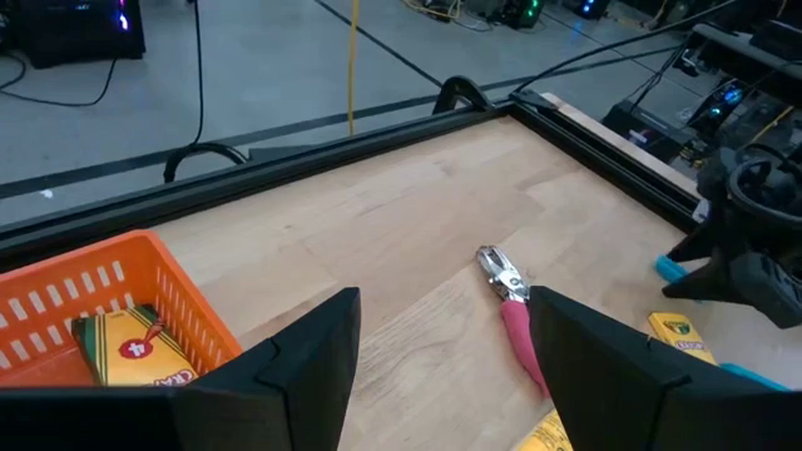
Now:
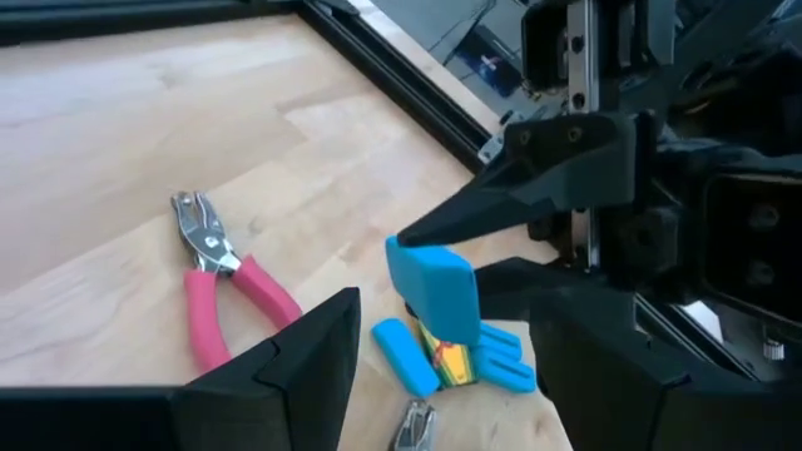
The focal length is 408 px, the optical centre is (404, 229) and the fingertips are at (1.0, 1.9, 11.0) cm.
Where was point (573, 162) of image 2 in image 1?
out of view
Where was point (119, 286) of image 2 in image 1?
[461, 310]
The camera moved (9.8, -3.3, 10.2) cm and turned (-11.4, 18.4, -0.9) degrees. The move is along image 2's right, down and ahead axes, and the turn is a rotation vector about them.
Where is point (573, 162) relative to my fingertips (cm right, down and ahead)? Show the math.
Same point in image 1: out of view, so can't triangulate
Depth ~ 13.6 cm
Right of the camera = (x - centre x) * depth / focal length = (573 - 404) * 13.6 / 408 = 5.6 cm
Down from the camera = (y - centre y) * depth / focal length = (162 - 229) * 13.6 / 408 = -2.2 cm
From the fingertips = (right, down, depth) - fingertips = (5.6, -2.2, 13.6) - (1.0, 1.9, 11.0) = (4.6, -4.1, 2.6) cm
Between the fingers? no
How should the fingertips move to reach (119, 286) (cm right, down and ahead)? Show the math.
Same point in image 1: (461, 310)
Lens distortion: small
With the camera's turn undone = (461, 310) rotated by (11.4, -18.4, 0.9) degrees = (328, 227)
Parallax in x = 328 - 119 = 209 px
Pixels from centre = 328 - 404 = -76 px
Depth = (focal length * move right - pixels from centre * move ahead) / parallax = (408 * 9.8 - (-76) * 10.2) / 209 = (3998.4 - (-775.2)) / 209 = 4773.6 / 209 = 22.8 cm
Right of the camera ~ -16.1 cm
Down from the camera ~ 3.2 cm
From the fingertips = (right, down, depth) - fingertips = (-16.1, 3.2, 22.8) - (1.0, 1.9, 11.0) = (-17.1, 1.3, 11.8) cm
Between the fingers? no
